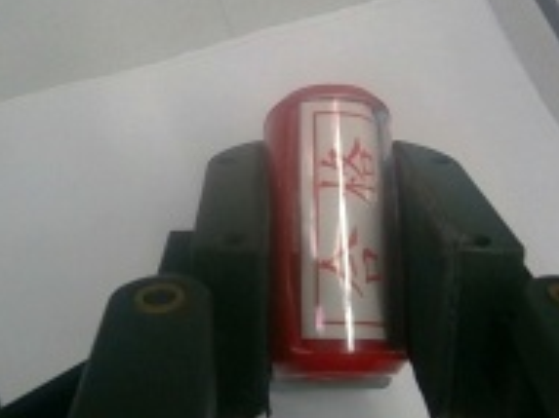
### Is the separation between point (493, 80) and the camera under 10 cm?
nope

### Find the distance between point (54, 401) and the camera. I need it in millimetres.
68 mm

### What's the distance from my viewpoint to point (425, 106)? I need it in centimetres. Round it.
14 cm

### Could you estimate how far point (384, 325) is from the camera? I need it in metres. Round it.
0.08 m

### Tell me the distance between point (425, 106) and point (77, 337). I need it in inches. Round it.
4 in

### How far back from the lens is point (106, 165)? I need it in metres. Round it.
0.14 m

